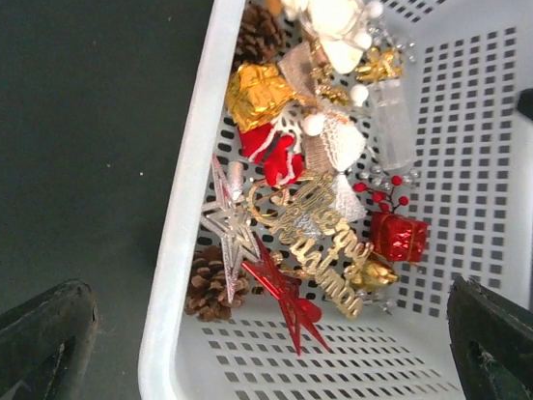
Pick the item nearer the photo's right edge: the red gift @ <398, 236> or the silver star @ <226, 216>?
The red gift
Measuring horizontal pixel position from the image's left edge, is the silver star nearer to that edge than the red gift @ <398, 236>?
Yes
Looking through the wrist camera, on which side of the gripper would you find the pinecone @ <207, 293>: right or left?
Left
Trimming the picture strip by strip from its top, does the silver star survive longer than the pinecone?
No
